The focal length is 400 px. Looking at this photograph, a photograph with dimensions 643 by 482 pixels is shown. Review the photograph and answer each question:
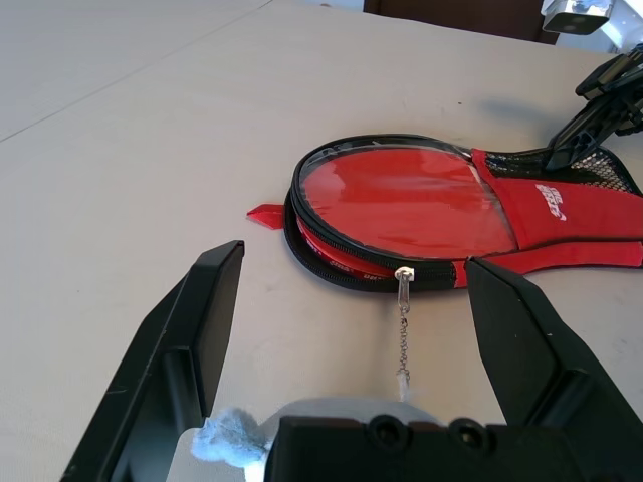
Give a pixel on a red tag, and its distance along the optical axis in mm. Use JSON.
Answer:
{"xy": [267, 215], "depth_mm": 287}

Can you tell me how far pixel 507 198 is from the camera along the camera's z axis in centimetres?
28.4

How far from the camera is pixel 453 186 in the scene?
11.82 inches

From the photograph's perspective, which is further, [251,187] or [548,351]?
[251,187]

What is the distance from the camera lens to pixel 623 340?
0.723 feet

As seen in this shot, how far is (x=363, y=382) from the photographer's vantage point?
0.209m

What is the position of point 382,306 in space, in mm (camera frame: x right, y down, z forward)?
(36, 38, 240)

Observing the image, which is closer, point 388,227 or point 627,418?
point 627,418

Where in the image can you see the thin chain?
(403, 341)

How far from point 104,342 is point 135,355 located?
165 mm

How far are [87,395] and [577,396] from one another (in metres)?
0.207

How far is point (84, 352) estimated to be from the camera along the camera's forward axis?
21.1cm

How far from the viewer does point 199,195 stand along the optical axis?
311mm

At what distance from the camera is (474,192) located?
29.5cm

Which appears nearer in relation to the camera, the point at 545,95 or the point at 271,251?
the point at 271,251

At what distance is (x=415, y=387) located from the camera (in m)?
0.206

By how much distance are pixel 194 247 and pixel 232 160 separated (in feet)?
0.351

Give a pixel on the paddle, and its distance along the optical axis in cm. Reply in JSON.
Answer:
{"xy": [403, 196], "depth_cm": 29.5}

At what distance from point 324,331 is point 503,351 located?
141 mm

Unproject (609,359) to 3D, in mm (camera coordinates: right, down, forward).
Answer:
(154, 63, 212)
